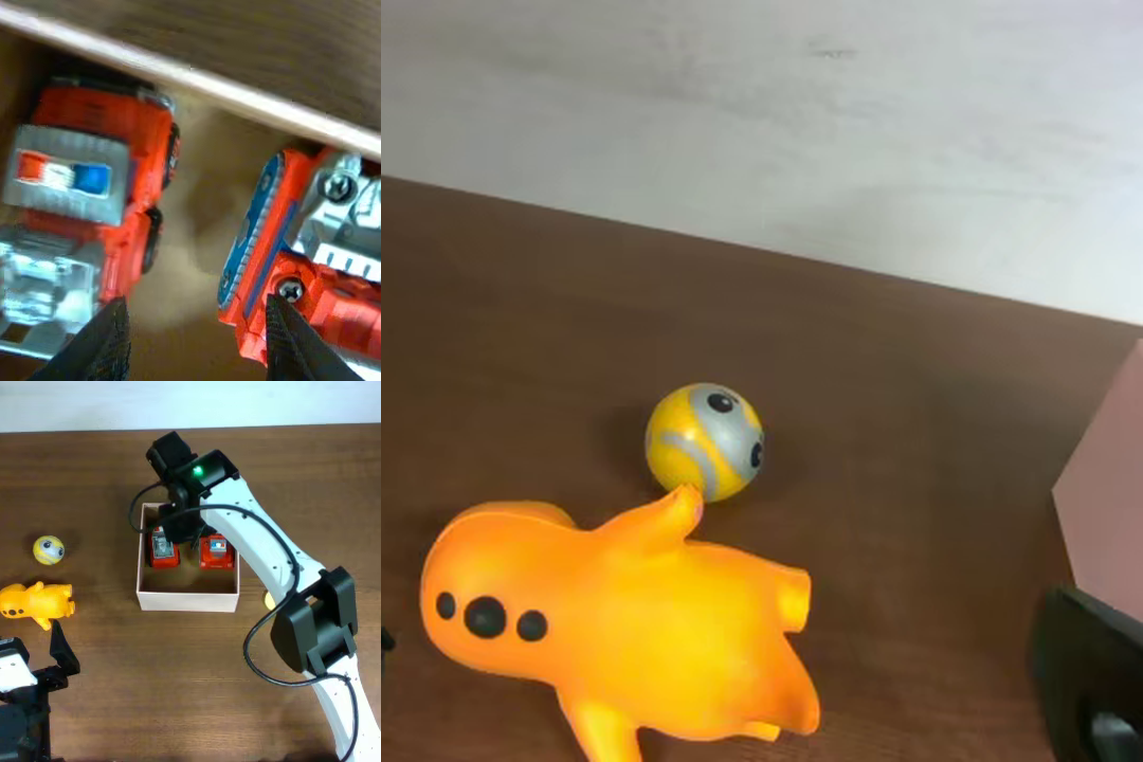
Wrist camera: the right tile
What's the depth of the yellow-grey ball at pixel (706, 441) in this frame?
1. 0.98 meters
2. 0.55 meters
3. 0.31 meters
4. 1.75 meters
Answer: 3
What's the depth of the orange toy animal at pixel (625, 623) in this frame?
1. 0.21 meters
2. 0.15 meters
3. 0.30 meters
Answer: 1
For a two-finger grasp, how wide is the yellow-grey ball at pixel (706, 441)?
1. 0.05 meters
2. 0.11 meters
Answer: 1
